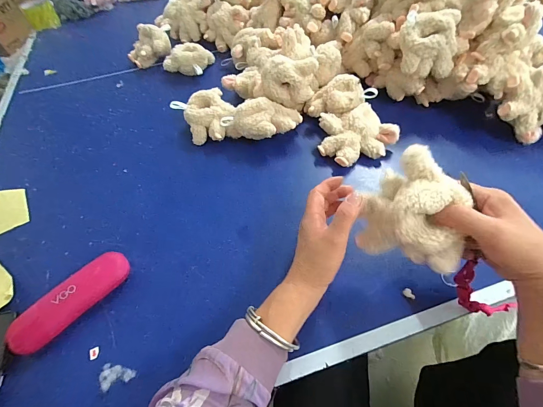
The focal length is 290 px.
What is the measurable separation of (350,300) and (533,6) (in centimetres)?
52.0

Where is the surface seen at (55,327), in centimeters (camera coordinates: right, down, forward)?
(-26.5, 15.3, 35.2)

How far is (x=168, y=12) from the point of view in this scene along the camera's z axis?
77.2 cm

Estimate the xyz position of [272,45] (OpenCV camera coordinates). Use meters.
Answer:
(0.002, -0.354, 0.641)

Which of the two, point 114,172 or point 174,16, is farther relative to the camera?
point 174,16

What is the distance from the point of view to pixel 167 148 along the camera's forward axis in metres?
0.557

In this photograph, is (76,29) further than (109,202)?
Yes

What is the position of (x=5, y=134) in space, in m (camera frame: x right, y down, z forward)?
(-0.564, -0.146, 0.608)

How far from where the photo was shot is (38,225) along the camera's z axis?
47.1cm

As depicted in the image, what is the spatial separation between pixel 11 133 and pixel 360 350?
0.787 meters

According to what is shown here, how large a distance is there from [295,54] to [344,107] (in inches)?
5.53

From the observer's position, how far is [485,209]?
289 millimetres

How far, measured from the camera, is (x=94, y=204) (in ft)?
1.608

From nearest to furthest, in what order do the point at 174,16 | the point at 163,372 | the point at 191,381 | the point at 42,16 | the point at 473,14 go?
the point at 191,381
the point at 163,372
the point at 473,14
the point at 174,16
the point at 42,16

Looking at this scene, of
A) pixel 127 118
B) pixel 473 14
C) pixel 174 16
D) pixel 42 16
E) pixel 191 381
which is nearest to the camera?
pixel 191 381

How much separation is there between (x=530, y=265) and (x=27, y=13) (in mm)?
1302

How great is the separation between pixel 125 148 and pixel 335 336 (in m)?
0.504

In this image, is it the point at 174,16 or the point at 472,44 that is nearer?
the point at 472,44

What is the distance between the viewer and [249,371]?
10.95 inches

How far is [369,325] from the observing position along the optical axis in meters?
0.355

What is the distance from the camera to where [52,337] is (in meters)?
0.350

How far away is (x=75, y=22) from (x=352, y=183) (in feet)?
3.473

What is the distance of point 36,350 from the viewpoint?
34.2 centimetres
